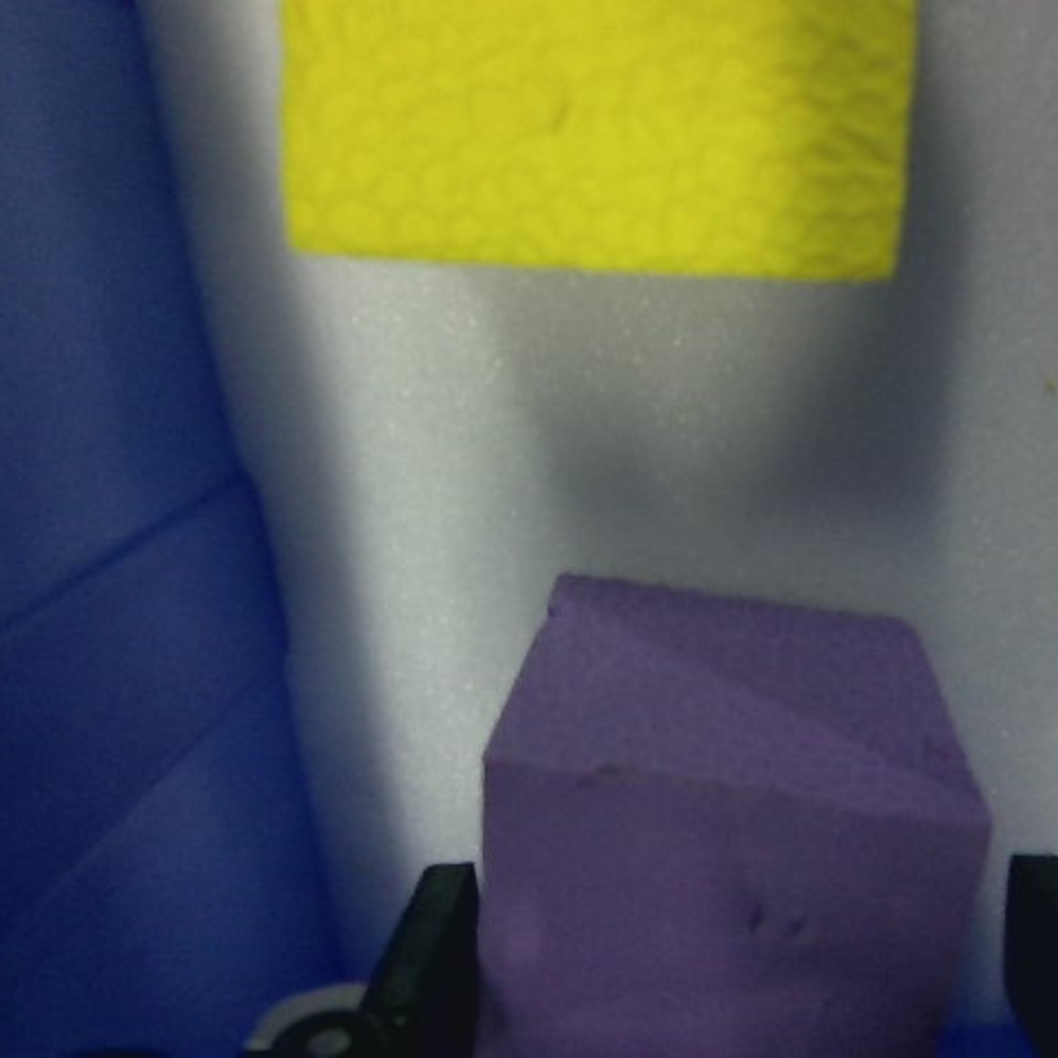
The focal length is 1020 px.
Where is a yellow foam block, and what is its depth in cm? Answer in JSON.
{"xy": [596, 131], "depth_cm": 9.6}
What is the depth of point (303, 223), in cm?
10.0
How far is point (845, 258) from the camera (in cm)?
9.7
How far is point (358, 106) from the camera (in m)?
0.096
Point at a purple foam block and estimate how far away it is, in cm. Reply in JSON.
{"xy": [730, 849], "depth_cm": 12.0}
